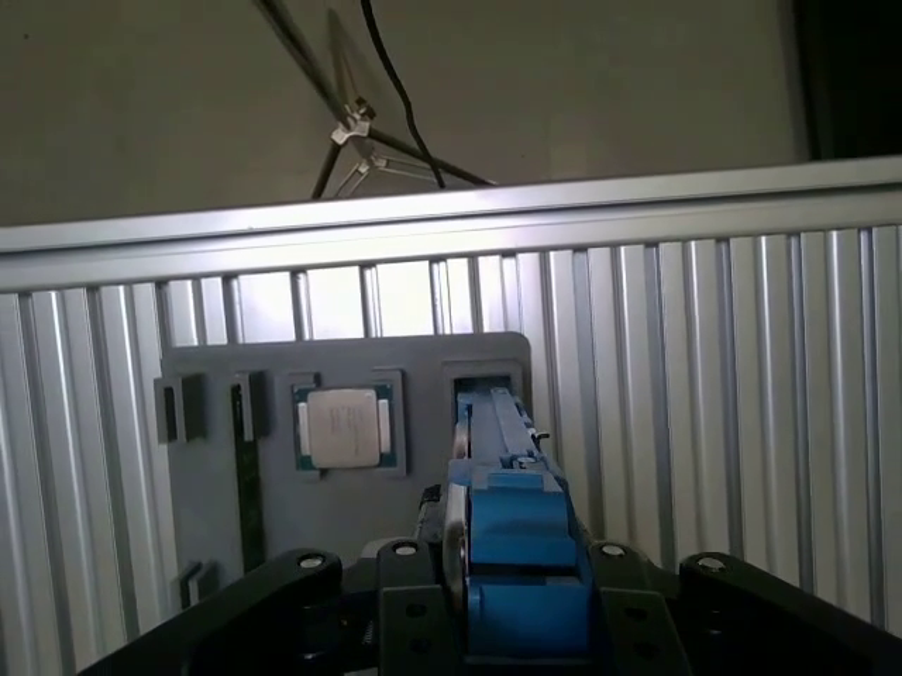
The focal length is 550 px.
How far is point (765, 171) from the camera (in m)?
0.30
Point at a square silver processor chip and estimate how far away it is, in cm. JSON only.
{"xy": [343, 416], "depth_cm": 29.4}
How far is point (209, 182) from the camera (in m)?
1.10
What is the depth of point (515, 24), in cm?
107.5
